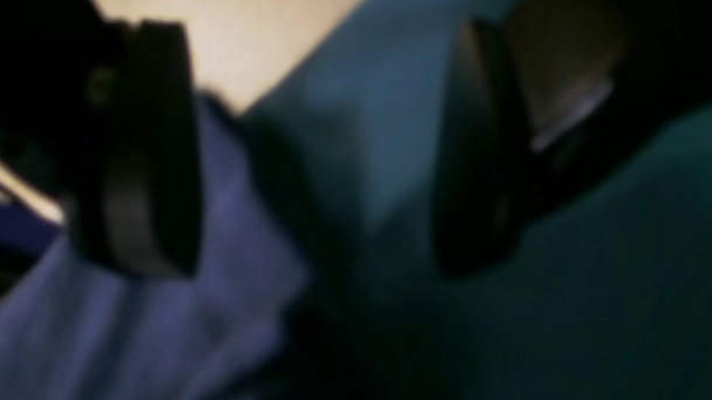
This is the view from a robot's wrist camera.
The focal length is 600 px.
**From where the camera sits, does point (54, 262) lie nearer than point (605, 351)? Write 1 for yes and 0 for no.**
0

**How far apart, point to point, are point (54, 262) and point (553, 265) in cm? Leave out the unit.**
13.7

**Could you estimate how far point (684, 331) is from the camera in cm? Leave out the unit.**
11.8

**Nearer to camera: point (673, 295), or point (311, 126)?**
point (673, 295)

**Estimate the camera's range to point (553, 265). (Unit: cm) Leave out the unit.**
13.1

**Does the gap between the lens and point (639, 364) exceed 30 centimeters? Write 1 for yes and 0 for no.**
0

**distance from point (605, 351) to point (311, 126) in cm? Leave out the unit.**
9.1

